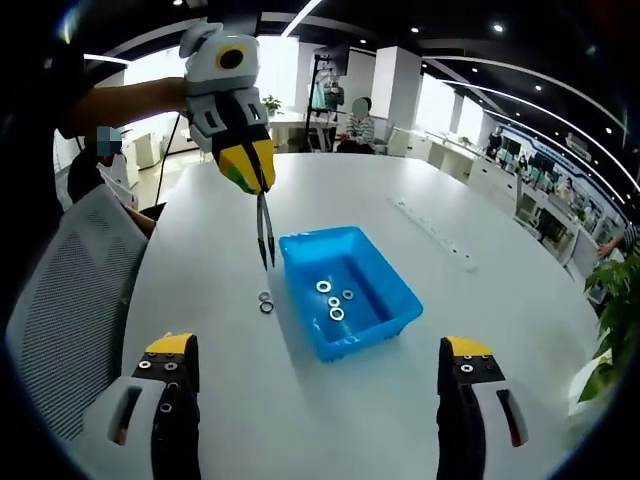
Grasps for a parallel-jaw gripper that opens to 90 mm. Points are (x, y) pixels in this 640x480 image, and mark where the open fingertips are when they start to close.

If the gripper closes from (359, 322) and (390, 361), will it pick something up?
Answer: Yes

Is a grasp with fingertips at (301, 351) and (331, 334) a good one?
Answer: No

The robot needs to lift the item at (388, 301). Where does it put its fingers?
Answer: [[289, 302], [311, 297]]

